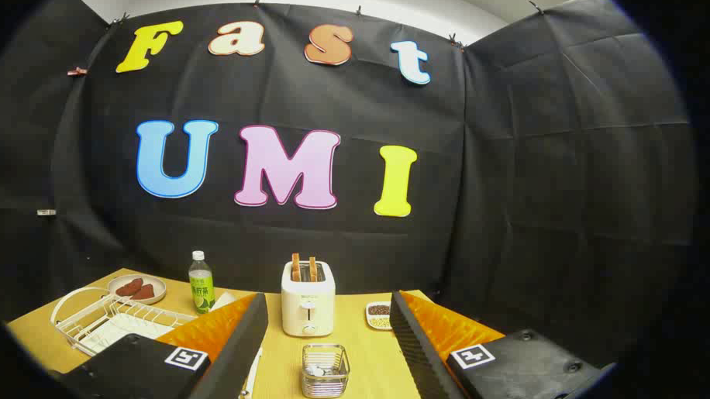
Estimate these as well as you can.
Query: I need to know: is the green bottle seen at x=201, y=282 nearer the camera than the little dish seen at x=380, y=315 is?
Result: yes
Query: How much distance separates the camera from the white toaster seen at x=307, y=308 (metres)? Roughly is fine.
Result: 0.47
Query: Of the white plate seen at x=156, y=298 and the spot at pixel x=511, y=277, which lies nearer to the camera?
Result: white plate seen at x=156, y=298
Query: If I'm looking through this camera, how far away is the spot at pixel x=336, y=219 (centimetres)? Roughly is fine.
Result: 87
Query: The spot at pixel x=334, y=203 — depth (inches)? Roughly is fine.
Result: 34
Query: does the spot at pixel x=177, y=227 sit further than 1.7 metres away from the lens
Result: no
